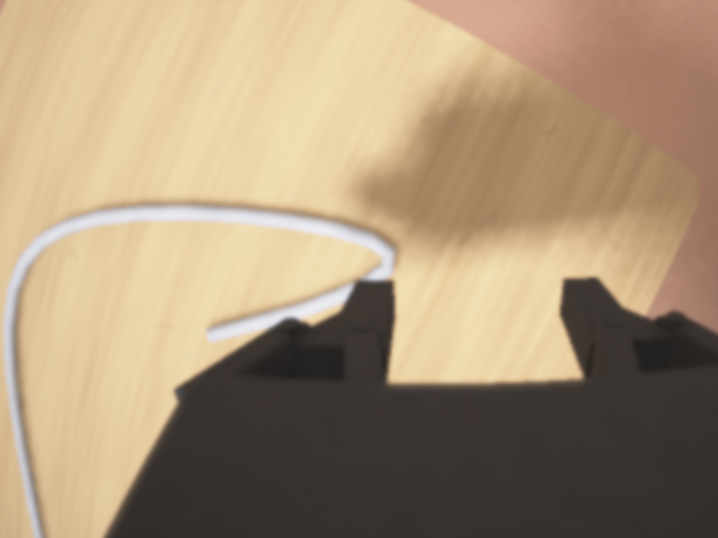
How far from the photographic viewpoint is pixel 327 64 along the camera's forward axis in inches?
6.46

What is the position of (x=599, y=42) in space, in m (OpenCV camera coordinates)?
(0.087, -0.083, 0.167)

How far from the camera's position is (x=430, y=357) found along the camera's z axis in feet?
0.64

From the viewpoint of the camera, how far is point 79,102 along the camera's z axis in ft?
0.53

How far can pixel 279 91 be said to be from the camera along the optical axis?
165 mm

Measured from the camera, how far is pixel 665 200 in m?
0.19

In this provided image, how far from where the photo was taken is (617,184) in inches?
7.17

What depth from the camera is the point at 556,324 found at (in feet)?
0.64

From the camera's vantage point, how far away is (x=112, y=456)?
0.20 meters

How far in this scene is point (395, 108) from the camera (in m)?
0.17
